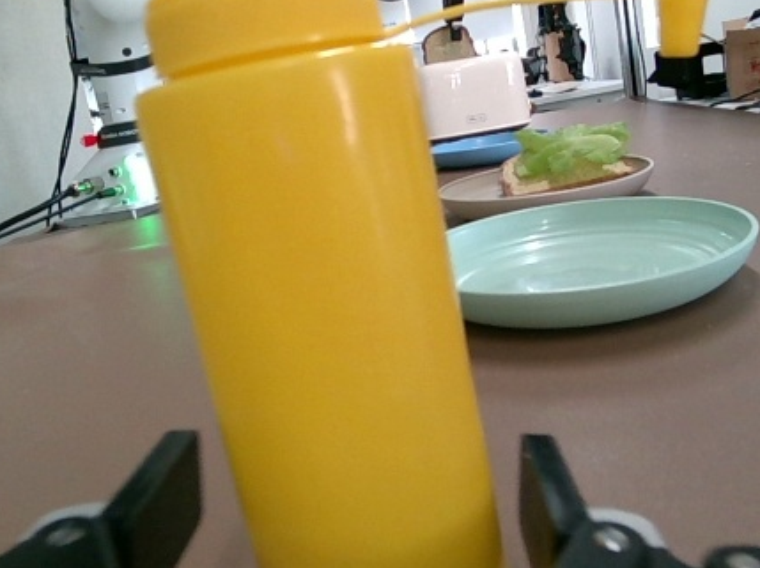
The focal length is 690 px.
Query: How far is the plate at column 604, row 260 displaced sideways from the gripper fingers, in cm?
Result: Close to 13.0 cm right.
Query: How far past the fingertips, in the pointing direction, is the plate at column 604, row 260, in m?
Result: Still 0.247 m.
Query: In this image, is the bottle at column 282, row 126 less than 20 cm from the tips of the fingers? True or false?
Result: True
